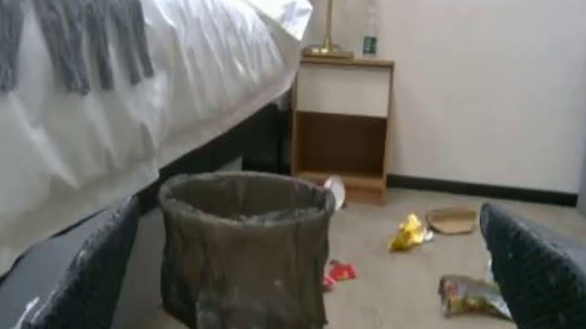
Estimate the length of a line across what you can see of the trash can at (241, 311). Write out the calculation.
Actual size ≈ 20.4 cm
Endpoints: (166, 311), (324, 311)
Apparent size = 324 - 166 = 158 px
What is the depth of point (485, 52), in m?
1.667
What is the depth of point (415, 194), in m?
1.781
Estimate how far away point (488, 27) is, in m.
1.648
